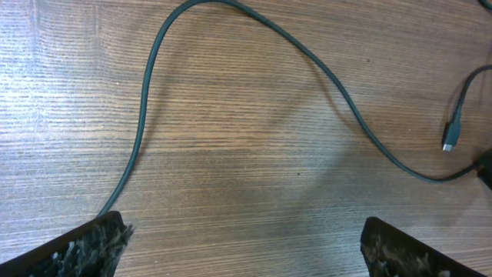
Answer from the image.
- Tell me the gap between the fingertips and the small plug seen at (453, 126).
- approx. 27.9 cm
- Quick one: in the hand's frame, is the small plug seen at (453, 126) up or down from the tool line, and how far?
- down 3.0 cm
